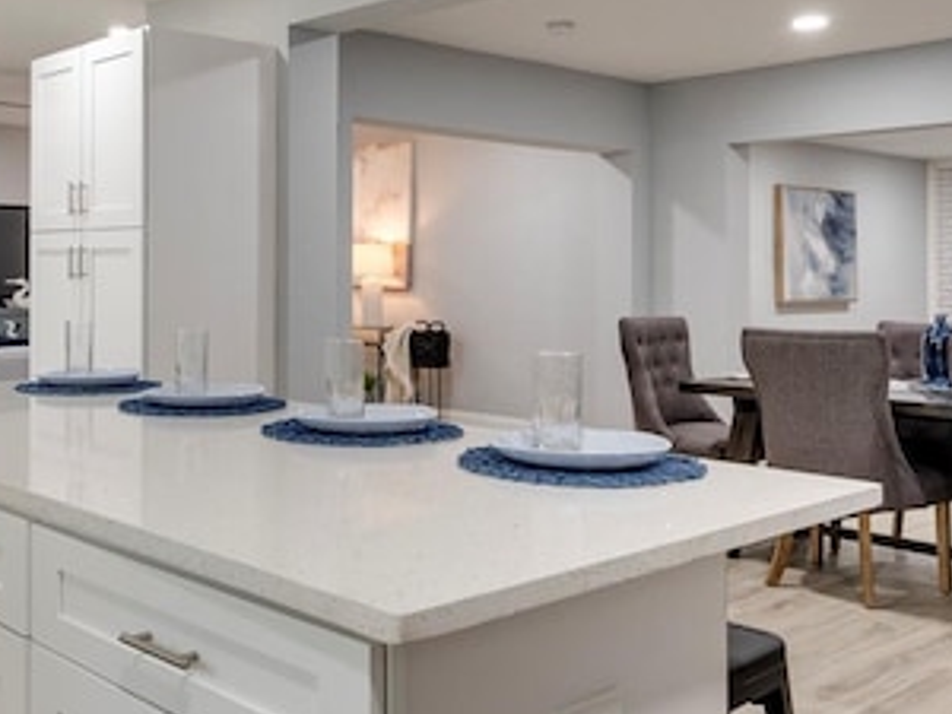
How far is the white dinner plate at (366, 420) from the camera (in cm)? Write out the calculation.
Endpoints: (296, 420), (439, 420)
Physical size ≈ 23.8 cm
Size in pixels = 439 − 296 = 143 px
Focal length ≈ 1190 px
Distance from the camera = focal length × physical size ÷ size in pixels = 1190 × 23.8 ÷ 143 = 198.1 cm
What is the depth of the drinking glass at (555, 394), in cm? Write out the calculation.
Endpoints: (560, 350), (556, 450)
Physical size ≈ 13.6 cm
Size in pixels = √((560 − 556)² + (450 − 350)²) = 100 px
Distance from the camera = focal length × physical size ÷ size in pixels = 1190 × 13.6 ÷ 100 = 161.8 cm
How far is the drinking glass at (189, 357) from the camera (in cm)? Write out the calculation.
Endpoints: (191, 327), (191, 395)
Physical size ≈ 13.9 cm
Size in pixels = 395 − 327 = 68 px
Distance from the camera = focal length × physical size ÷ size in pixels = 1190 × 13.9 ÷ 68 = 243.2 cm
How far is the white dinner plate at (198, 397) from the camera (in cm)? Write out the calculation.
Endpoints: (140, 399), (272, 396)
Physical size ≈ 26.6 cm
Size in pixels = √((272 − 140)² + (399 − 396)²) = 132 px
Distance from the camera = focal length × physical size ÷ size in pixels = 1190 × 26.6 ÷ 132 = 239.8 cm
